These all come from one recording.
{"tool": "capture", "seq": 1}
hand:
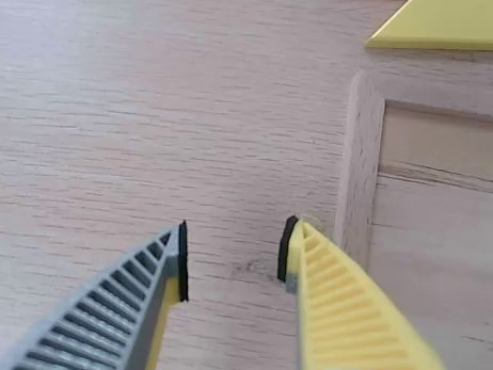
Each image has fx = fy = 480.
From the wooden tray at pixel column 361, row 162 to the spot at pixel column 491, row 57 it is 0.065 meters.
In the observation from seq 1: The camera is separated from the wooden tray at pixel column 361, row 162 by 0.176 meters.
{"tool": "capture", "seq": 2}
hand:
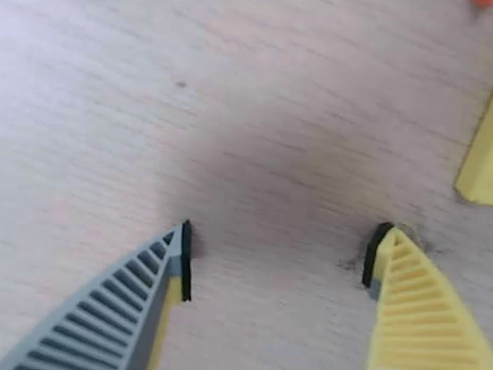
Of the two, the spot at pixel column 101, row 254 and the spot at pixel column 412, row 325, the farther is the spot at pixel column 101, row 254.
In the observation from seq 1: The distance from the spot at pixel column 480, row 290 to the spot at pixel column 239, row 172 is 0.094 meters.
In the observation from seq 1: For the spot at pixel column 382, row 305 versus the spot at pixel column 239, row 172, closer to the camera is the spot at pixel column 382, row 305.
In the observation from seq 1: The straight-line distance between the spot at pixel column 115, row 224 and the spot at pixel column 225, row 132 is 0.050 meters.
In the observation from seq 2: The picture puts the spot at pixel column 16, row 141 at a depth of 0.097 meters.
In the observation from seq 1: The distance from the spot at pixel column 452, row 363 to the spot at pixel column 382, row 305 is 0.095 meters.
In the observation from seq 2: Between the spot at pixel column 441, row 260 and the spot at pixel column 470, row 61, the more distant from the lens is the spot at pixel column 441, row 260.
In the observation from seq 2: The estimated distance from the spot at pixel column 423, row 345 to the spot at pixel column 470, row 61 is 0.053 meters.
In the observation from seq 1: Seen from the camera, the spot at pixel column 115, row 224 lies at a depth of 0.165 meters.
